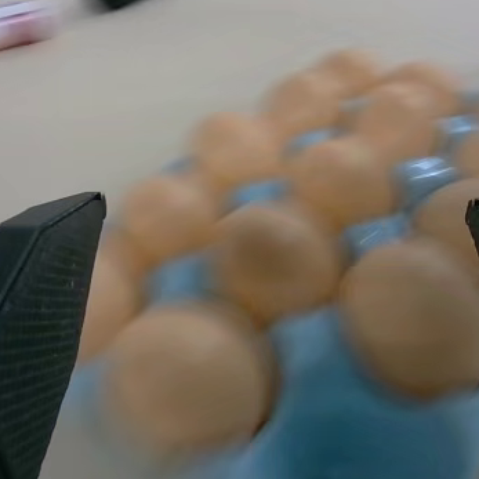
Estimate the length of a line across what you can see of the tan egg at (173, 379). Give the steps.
Actual span ≈ 4.0 cm
Opposite edges: (108, 385), (273, 372)
Apparent span = √((273 − 108)² + (385 − 372)²) = 166 px
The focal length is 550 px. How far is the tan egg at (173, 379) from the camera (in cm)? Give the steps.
Distance = focal length × actual span / apparent span = 550 × 4.0 / 166 = 13.3 cm
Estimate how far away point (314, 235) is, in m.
0.16
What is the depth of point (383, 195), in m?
0.19
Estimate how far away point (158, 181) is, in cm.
19.5
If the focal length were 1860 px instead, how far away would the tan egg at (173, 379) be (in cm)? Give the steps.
Distance = focal length × actual span / apparent span = 1860 × 4.0 / 166 = 44.8 cm
